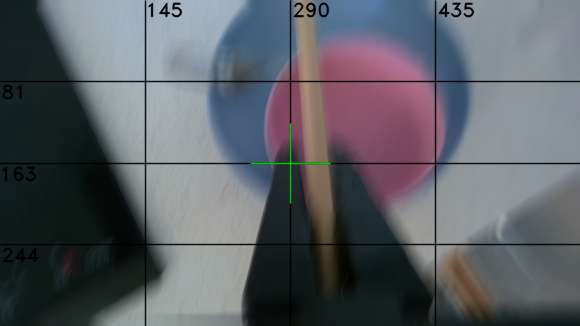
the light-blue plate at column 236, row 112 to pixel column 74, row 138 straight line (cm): 14
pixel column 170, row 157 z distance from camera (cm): 25
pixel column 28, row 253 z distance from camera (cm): 23
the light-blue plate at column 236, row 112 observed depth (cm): 24
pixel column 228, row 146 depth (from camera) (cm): 22
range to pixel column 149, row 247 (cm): 23
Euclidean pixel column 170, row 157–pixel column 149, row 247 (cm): 8
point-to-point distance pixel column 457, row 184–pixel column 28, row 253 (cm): 35
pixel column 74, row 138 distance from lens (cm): 25
